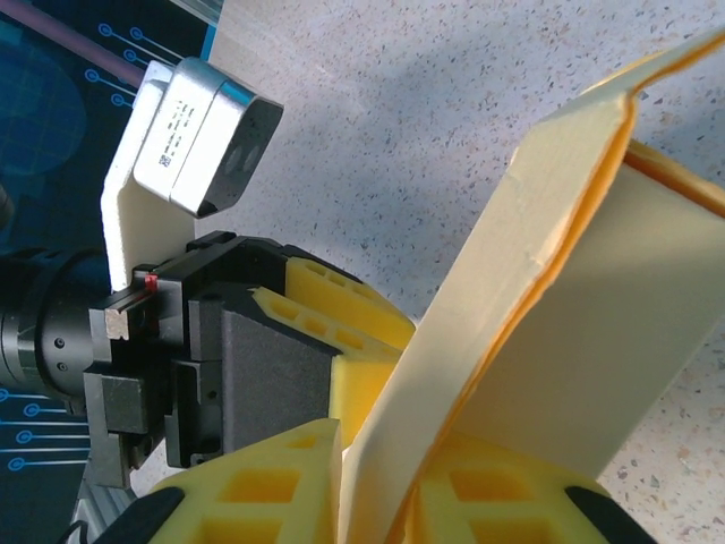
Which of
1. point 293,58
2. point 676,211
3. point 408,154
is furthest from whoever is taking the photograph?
point 293,58

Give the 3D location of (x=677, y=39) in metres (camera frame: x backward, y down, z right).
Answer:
(-0.175, -0.095, 0.125)

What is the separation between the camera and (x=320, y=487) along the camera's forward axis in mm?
65

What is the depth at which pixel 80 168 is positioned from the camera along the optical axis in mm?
642

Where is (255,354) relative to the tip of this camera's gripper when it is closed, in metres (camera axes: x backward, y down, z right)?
(-0.037, -0.012, -0.033)

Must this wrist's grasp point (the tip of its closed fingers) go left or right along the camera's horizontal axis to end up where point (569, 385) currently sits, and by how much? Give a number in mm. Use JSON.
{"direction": "right", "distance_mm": 38}

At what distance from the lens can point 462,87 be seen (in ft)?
0.85

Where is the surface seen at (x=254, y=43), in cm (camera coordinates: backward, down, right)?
(-53.9, -28.5, -13.5)

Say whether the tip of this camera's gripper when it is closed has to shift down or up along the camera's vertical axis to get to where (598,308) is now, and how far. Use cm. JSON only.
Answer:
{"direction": "up", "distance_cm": 2.9}

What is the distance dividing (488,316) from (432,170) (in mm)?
207

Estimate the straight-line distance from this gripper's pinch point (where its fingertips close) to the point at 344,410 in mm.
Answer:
41

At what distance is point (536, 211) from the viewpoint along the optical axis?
68 millimetres

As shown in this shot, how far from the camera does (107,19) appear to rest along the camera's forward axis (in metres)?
0.66

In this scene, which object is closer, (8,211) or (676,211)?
(676,211)

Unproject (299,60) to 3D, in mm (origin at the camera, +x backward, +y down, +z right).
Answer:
(-431, -211, -63)

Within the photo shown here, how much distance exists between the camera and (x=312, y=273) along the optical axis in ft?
0.61

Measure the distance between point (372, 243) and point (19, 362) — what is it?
0.624ft

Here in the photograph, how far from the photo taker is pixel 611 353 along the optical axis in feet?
0.27

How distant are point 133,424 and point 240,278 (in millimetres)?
69

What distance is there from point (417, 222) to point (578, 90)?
104 mm

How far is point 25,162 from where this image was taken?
0.60m

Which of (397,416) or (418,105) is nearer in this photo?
(397,416)

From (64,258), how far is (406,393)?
0.15 meters

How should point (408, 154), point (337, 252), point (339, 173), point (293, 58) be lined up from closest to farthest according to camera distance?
point (408, 154) < point (337, 252) < point (339, 173) < point (293, 58)

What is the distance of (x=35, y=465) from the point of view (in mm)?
614

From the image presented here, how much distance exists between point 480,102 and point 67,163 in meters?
0.63

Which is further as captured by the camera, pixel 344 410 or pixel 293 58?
pixel 293 58
